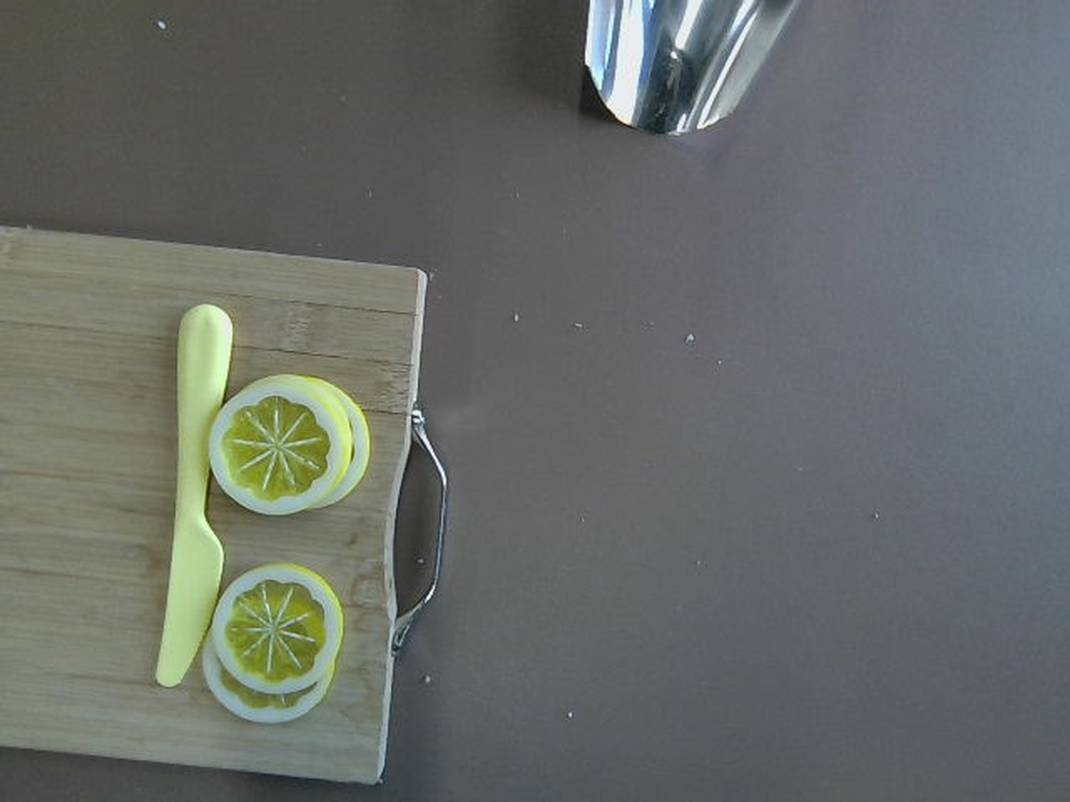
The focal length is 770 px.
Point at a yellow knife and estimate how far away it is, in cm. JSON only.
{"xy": [206, 329], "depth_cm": 33.1}
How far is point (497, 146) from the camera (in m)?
0.350
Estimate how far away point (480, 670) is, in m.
0.368
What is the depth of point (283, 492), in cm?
33.3
